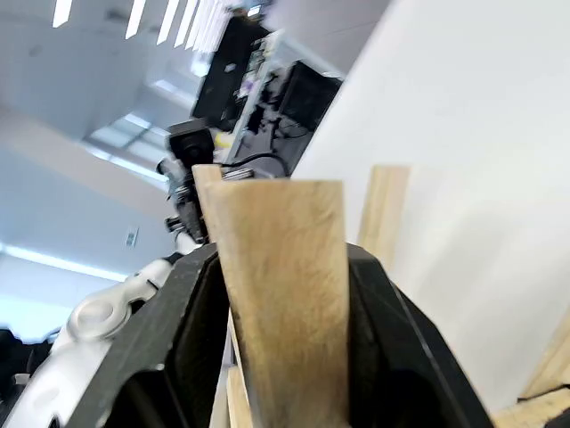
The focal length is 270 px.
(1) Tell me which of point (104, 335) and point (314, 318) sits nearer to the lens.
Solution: point (314, 318)
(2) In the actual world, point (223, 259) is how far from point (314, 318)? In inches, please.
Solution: 1.0
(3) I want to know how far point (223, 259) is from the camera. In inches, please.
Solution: 2.4
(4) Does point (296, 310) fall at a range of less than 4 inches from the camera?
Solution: Yes.
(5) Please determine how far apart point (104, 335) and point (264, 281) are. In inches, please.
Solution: 14.3
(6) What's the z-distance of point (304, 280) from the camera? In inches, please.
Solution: 2.5
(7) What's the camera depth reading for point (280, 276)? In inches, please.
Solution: 2.5
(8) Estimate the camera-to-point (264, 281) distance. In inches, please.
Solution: 2.5
